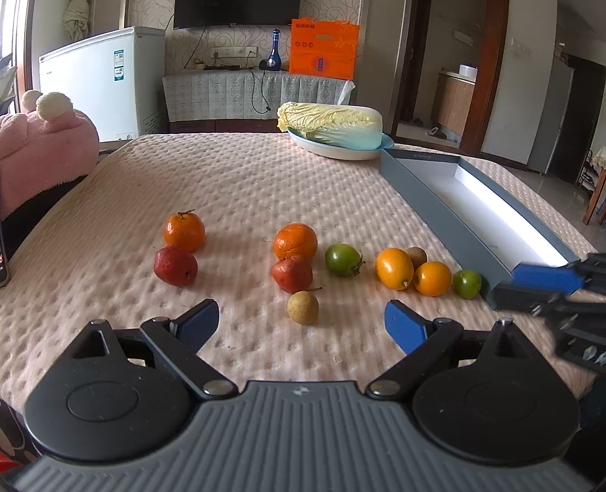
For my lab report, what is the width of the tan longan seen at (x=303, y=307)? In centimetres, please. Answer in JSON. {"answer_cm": 2.3}
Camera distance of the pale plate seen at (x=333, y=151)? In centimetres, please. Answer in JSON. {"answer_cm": 44.8}
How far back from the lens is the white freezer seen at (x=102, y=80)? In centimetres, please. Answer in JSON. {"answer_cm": 119.9}
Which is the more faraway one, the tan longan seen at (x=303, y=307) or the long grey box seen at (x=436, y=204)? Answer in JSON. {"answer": "long grey box"}
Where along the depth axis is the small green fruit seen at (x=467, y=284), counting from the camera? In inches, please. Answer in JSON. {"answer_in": 8.8}
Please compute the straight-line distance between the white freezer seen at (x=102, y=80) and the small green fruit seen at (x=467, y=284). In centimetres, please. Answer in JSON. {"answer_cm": 195.1}
